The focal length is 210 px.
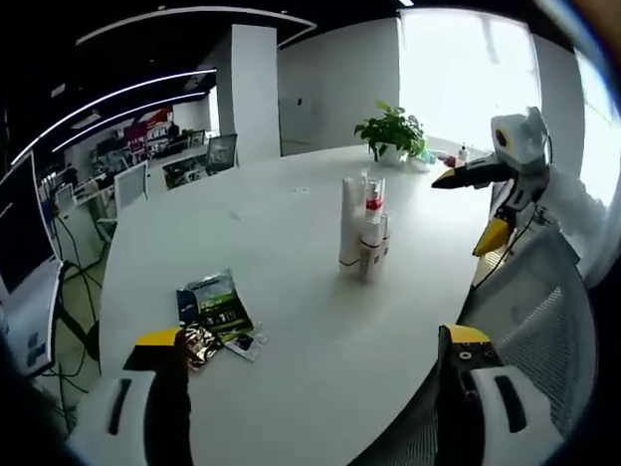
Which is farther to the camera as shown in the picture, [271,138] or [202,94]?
[202,94]

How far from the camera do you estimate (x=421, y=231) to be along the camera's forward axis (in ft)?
1.59

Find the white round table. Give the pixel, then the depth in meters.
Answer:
[291,204], 0.637 meters

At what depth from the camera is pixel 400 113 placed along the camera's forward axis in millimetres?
964

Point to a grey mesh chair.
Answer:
[534, 314]

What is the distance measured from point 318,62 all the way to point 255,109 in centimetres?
131.0

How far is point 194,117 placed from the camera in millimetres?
4454

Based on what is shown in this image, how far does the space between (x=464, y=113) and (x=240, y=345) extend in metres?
2.66

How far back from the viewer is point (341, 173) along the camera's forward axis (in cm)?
91.4

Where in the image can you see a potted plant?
(392, 129)

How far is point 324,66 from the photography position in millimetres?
2477

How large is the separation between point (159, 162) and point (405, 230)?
8.698 ft

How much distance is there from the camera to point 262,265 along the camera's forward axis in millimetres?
402

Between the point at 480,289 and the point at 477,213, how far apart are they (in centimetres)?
43.2

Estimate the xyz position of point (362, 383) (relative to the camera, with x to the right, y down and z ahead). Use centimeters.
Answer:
(6.3, 18.3, 20.2)

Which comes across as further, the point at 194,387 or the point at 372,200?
the point at 372,200

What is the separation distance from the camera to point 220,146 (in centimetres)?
202.2

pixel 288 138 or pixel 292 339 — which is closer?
pixel 292 339

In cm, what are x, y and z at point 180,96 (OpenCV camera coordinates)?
(-345.9, -362.2, 388.1)

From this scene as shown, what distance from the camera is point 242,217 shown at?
1.897 ft
